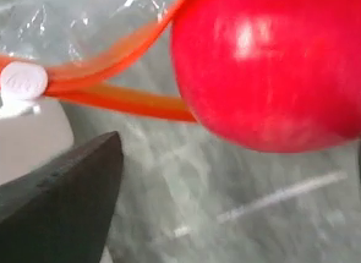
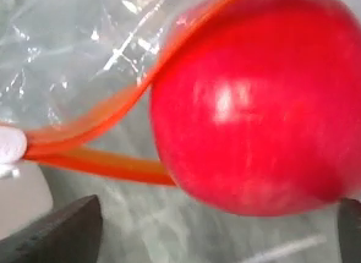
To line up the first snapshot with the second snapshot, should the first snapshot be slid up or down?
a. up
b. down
b. down

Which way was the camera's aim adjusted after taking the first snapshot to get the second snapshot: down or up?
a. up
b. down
a. up

